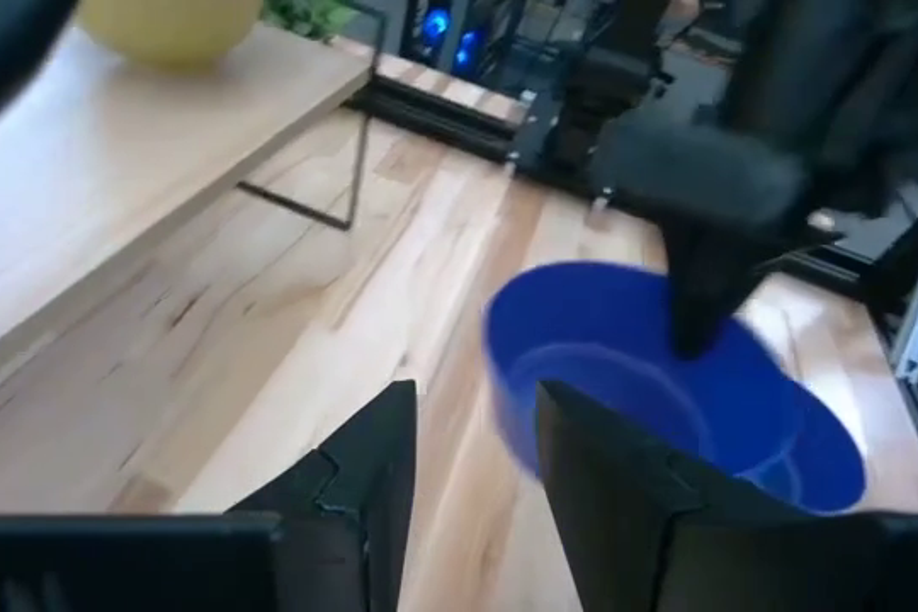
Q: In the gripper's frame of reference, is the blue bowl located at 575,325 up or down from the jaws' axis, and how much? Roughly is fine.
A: The gripper should go 43mm down.
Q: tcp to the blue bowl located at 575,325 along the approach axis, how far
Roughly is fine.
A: About 155mm, forward only.
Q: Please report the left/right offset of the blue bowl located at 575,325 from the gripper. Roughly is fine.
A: 60mm right, approximately.
